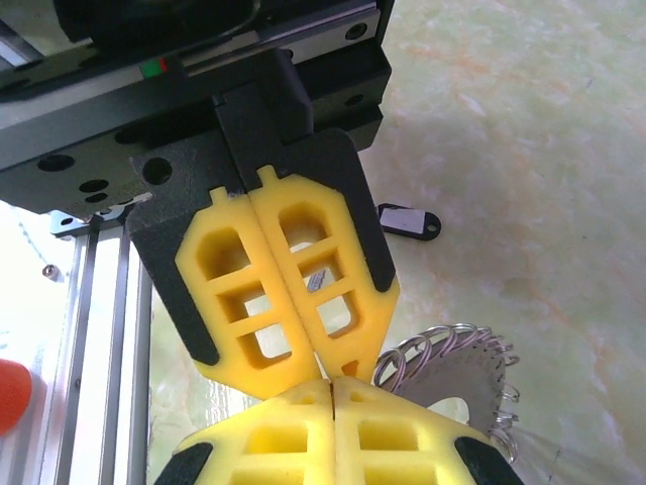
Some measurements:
Operator: Depth to the spot at pixel (41, 427), please.
Robot: 25.4 centimeters
Operator: Need depth of the spot at pixel (609, 164) from the camera.
Robot: 26.6 centimeters
Operator: camera to the spot at pixel (532, 438) distance pls
Robot: 20.4 centimeters
Operator: Which one is more distant from the lens: the spot at pixel (546, 418) or the spot at pixel (471, 210)?
Robot: The spot at pixel (471, 210)
Operator: Depth of the spot at pixel (347, 194) from the viewer?
Robot: 9.0 centimeters
Operator: How far does the spot at pixel (402, 328) lie from the point of view of this shot?
Robot: 24.2 centimeters
Operator: The spot at pixel (609, 164) from the spot at pixel (41, 427), distance?
Robot: 41.8 centimeters
